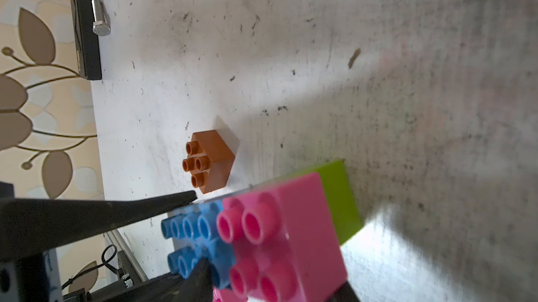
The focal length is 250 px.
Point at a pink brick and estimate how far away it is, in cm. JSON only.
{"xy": [288, 269], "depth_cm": 7.1}
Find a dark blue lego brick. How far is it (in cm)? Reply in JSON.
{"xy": [191, 227], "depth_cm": 10.4}
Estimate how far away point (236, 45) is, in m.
0.160
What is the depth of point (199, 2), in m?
0.185
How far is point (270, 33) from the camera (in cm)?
13.8
